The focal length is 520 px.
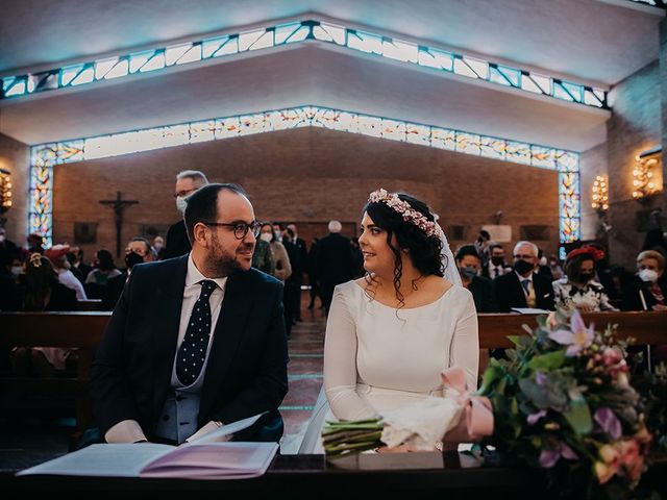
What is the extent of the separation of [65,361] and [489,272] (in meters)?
5.20

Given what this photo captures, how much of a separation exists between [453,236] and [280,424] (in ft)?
46.3

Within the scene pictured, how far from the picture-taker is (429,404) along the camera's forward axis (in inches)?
44.4

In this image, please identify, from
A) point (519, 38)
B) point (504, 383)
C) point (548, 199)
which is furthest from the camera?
point (548, 199)

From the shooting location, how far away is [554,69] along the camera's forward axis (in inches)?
452

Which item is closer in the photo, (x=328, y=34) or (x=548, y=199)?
(x=328, y=34)

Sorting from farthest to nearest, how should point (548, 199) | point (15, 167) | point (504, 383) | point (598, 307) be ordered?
1. point (548, 199)
2. point (15, 167)
3. point (598, 307)
4. point (504, 383)

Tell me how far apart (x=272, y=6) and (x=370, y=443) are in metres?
11.1

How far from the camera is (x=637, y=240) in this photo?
35.8 ft

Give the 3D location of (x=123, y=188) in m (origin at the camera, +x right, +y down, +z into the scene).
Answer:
(-6.28, -1.85, 15.60)

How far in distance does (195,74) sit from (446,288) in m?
11.0

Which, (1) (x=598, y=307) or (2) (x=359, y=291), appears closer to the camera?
(2) (x=359, y=291)

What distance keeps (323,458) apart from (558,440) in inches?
18.8

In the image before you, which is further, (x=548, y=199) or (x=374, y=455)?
(x=548, y=199)

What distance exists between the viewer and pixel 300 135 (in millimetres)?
16000

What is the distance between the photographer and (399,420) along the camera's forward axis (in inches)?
43.4

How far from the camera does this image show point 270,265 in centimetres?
569

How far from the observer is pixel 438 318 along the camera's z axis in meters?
2.20

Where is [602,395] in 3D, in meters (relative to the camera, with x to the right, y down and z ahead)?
(0.52, 0.28, 1.00)

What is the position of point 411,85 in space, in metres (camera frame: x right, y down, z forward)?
(1.88, -3.98, 12.65)

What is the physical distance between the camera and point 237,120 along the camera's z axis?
51.7ft

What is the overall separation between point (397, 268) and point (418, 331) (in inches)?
12.0

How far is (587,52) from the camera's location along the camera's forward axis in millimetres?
10258
